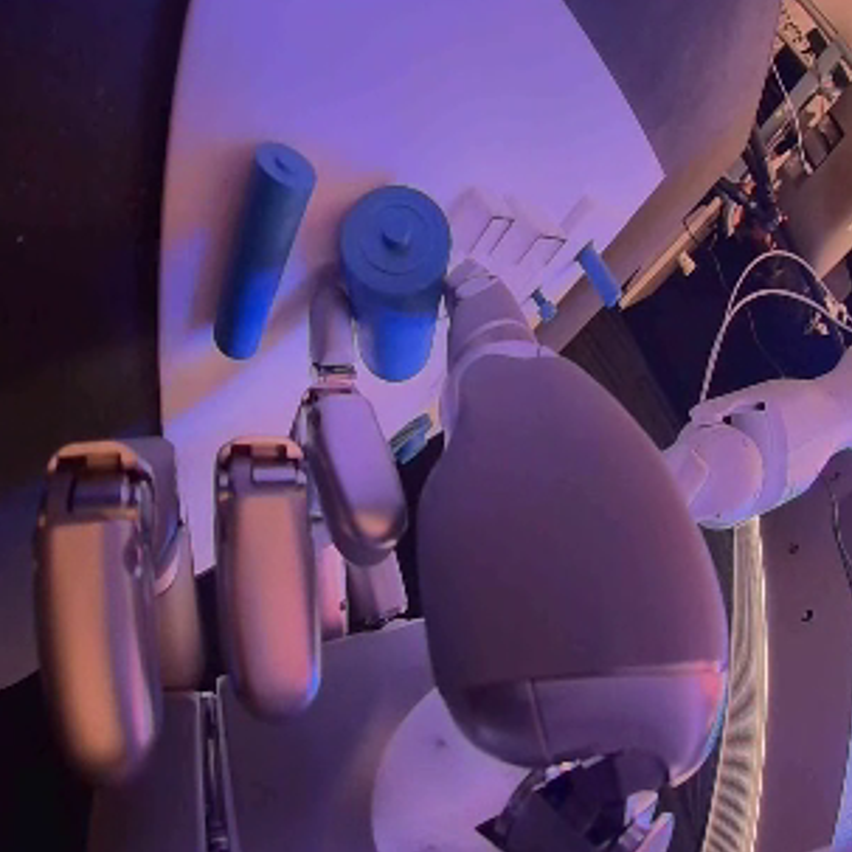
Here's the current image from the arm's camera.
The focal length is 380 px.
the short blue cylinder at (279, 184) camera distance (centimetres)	7.2
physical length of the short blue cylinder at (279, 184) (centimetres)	4.9
